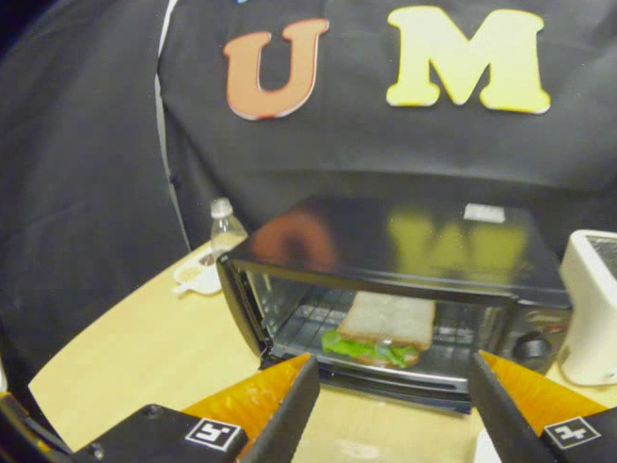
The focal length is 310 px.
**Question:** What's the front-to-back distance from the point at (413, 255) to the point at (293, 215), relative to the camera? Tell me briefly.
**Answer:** 0.153 meters, approximately.

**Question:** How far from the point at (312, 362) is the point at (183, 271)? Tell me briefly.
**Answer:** My estimate is 0.615 meters.

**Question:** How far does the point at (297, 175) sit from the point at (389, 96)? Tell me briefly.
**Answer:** Straight line: 0.321 meters.

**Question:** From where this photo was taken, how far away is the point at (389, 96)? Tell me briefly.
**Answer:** About 0.593 meters.

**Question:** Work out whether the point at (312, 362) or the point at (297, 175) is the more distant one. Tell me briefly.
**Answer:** That would be the point at (297, 175).

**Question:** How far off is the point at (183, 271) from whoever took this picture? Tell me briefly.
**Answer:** 0.674 meters or so.

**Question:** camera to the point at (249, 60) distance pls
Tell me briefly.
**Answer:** About 0.703 meters from the camera.

